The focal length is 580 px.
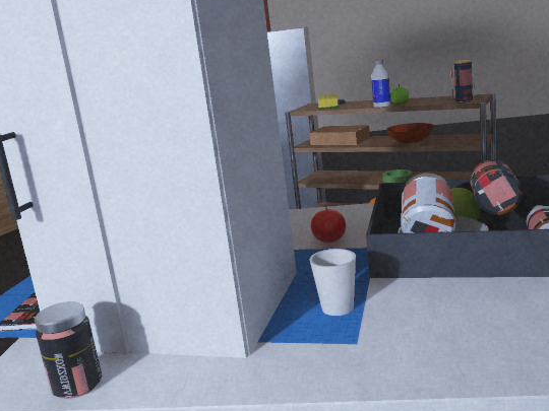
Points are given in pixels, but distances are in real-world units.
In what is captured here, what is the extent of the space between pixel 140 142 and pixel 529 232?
1.887 feet

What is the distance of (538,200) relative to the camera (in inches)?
44.37

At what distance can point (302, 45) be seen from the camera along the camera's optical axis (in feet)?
8.912

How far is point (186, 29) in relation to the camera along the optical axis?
2.107 feet

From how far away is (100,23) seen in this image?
66.8 centimetres

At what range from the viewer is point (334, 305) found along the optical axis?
0.832m

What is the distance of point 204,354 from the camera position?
0.777 metres

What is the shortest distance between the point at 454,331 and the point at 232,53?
1.521 ft

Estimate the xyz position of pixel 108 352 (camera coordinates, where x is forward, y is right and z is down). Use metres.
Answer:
(0.814, -0.232, 0.206)

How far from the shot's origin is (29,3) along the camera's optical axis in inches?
26.63

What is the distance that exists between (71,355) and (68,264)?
0.134 meters

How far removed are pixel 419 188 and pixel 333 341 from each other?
0.320m

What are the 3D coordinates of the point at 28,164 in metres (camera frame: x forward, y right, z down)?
(0.749, -0.319, -0.053)

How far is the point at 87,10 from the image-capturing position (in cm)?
66.7

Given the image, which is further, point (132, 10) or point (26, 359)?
point (26, 359)

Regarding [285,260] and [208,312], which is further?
[285,260]
